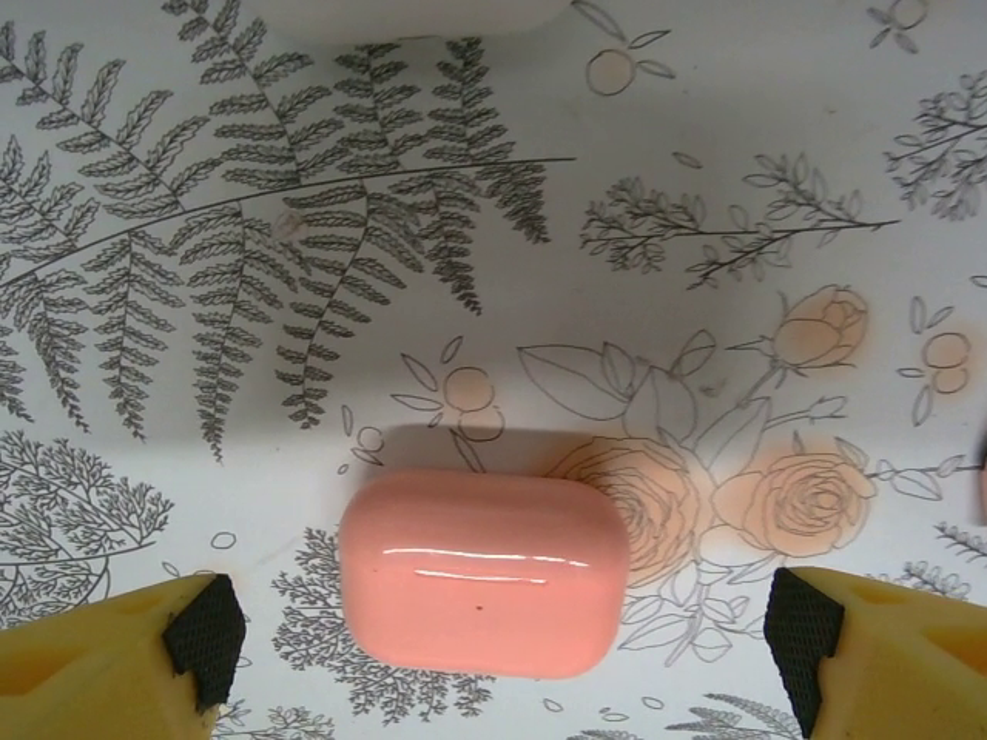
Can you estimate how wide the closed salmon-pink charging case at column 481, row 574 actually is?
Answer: Around 5.7 centimeters across.
